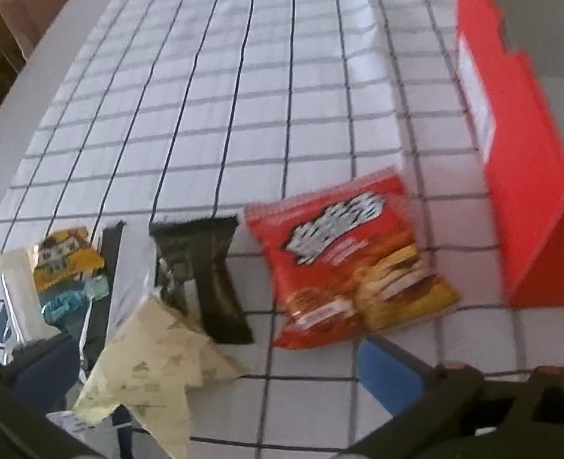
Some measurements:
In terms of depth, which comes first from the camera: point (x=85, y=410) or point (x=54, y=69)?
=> point (x=85, y=410)
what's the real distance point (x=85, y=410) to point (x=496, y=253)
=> about 0.236 m
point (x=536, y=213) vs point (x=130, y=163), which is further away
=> point (x=130, y=163)
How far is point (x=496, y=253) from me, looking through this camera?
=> about 0.244 m
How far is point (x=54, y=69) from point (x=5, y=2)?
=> about 0.381 m
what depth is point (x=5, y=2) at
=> about 0.647 m
